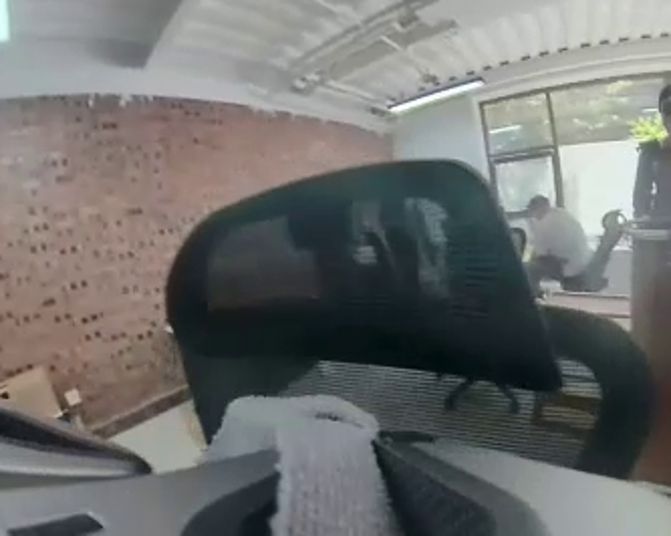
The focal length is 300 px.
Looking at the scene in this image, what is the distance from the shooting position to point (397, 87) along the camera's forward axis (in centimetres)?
363.9

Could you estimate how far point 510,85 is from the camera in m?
3.262

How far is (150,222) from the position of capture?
2.267 m

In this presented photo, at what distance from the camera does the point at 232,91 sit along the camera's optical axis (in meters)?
2.742

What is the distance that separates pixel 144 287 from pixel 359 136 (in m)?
3.190

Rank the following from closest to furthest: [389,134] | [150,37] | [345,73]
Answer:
[150,37] < [345,73] < [389,134]

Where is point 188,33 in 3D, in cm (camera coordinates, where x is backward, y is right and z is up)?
(-206.1, -123.4, 190.0)

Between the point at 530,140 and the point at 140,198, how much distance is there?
4.378 metres

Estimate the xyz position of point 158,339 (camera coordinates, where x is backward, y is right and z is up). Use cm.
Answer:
(-227.4, -143.5, -55.7)

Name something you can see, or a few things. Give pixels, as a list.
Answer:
- grey cloth (323,518)

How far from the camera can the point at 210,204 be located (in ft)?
8.619

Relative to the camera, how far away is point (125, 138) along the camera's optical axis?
2111mm

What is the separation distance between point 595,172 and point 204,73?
4485 millimetres

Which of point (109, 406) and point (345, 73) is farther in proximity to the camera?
point (345, 73)

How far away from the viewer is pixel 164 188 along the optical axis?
2344mm

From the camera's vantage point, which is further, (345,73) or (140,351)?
(345,73)

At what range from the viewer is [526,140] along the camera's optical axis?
3.395m

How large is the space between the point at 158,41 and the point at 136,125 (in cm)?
67.4
